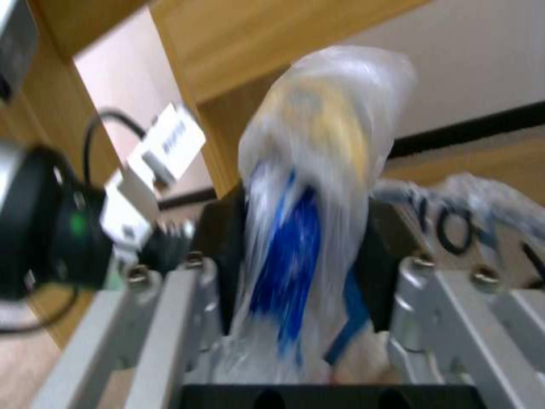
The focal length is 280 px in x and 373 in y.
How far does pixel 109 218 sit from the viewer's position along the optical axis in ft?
0.53

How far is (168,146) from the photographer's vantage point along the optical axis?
0.17 meters

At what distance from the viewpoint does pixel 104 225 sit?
16.0 centimetres

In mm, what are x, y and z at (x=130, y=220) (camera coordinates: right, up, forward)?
(-85, -8, 164)

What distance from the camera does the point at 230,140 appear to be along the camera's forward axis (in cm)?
35.7

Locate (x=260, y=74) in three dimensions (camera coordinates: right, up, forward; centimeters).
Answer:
(-1.4, 10.4, 29.5)

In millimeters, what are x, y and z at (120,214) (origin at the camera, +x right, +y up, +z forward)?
(-90, -5, 162)

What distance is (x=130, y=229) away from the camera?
6.55 inches

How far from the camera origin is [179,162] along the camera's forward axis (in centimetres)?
17.8

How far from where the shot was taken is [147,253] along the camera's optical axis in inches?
6.81

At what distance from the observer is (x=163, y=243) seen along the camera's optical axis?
17.7 cm

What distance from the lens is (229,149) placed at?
1.182 feet
